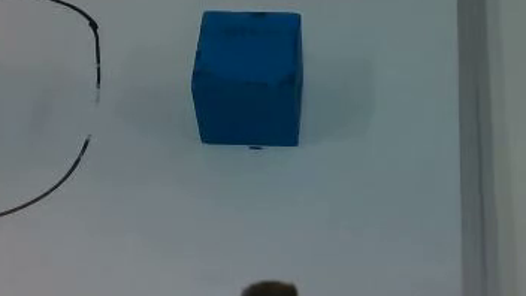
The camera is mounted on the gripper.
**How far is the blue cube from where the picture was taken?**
Roughly 42.6 cm from the viewpoint.

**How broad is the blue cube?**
My estimate is 5.2 cm.

